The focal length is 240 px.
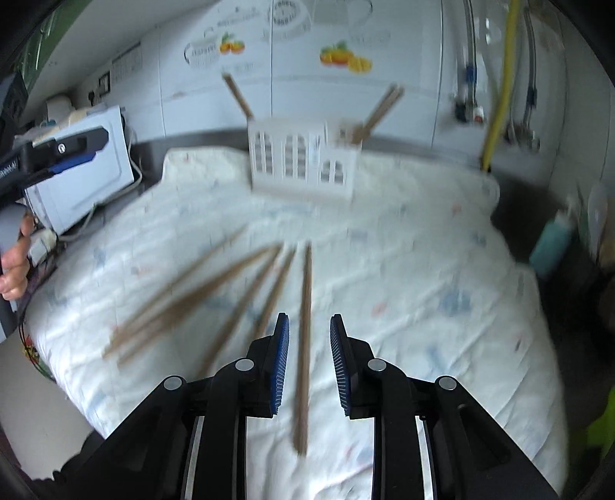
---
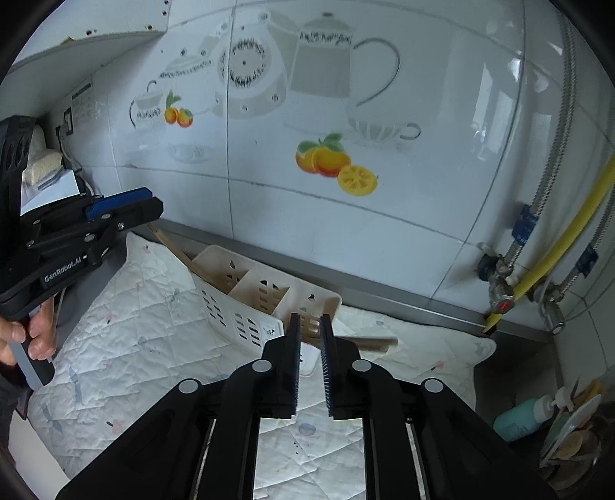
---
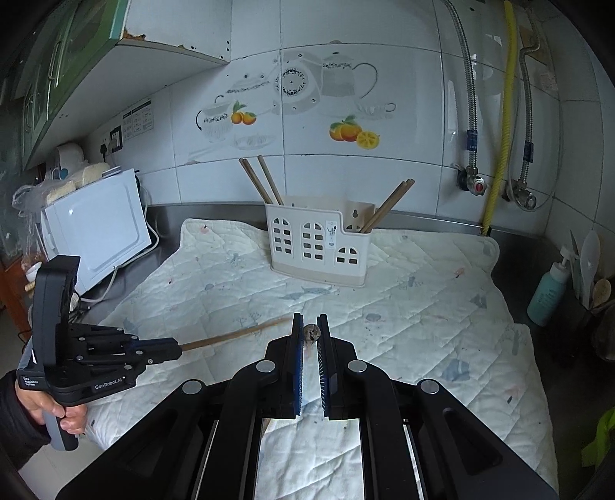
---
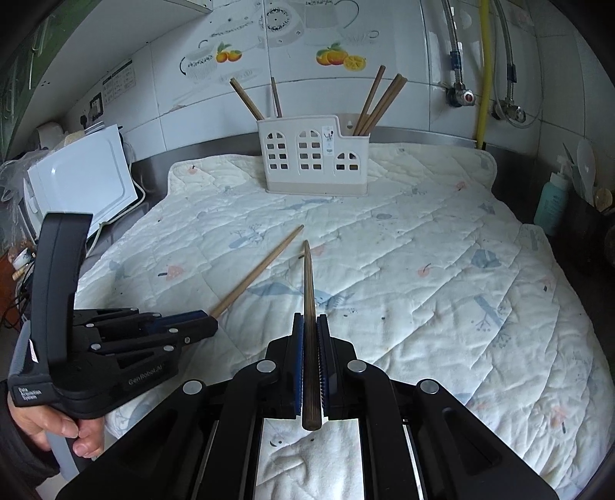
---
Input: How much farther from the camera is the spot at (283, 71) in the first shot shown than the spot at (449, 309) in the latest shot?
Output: 17.4 cm.
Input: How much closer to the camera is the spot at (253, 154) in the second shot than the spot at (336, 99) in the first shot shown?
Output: 10.1 cm.
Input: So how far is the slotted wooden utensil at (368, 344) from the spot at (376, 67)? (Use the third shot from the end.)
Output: Approx. 26.0 cm.
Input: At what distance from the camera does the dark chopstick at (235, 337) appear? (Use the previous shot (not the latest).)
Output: Approx. 32.8 cm.
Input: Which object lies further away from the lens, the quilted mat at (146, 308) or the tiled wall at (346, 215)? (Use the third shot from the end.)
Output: The quilted mat.
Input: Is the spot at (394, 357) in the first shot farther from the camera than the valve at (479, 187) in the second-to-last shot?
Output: Nope.
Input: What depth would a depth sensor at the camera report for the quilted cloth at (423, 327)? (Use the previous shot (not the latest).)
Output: Approx. 32.8 cm.
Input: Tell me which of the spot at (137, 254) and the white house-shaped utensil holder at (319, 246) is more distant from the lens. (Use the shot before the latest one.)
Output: The spot at (137, 254).
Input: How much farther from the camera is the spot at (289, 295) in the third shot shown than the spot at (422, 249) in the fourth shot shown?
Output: 15.4 cm.
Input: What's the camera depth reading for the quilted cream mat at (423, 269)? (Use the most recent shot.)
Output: Approx. 23.2 cm.
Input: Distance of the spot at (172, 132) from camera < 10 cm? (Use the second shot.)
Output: Nope.
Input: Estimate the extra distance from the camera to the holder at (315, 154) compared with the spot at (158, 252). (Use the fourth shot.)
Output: Approx. 6.3 cm.
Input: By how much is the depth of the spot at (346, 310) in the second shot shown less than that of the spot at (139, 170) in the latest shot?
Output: 21.1 cm.
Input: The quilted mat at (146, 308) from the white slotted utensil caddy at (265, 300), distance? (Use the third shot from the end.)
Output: Approx. 25.8 cm.
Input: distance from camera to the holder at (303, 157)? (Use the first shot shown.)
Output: Approx. 35.0 cm.
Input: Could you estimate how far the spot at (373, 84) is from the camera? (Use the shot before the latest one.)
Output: Approx. 34.9 cm.
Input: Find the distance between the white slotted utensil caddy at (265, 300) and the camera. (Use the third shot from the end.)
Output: Approx. 33.6 cm.
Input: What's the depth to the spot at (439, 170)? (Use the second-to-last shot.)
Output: Approx. 39.8 cm.
